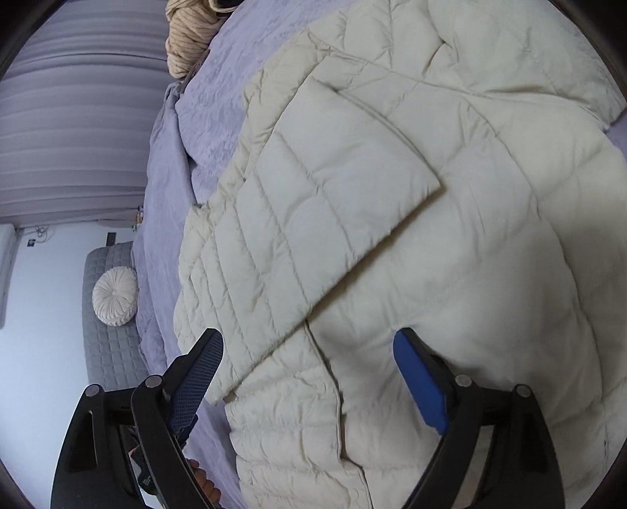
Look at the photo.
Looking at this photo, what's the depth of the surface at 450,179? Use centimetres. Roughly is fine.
Estimated at 8 cm.
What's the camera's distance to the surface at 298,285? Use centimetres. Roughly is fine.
That's 15 cm.
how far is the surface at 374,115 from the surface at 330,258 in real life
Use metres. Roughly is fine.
About 0.09 m.
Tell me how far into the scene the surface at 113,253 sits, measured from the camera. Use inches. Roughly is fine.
Close to 52 in.
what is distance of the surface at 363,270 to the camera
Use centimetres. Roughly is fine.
I'd estimate 12 cm.
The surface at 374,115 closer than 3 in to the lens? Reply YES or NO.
NO
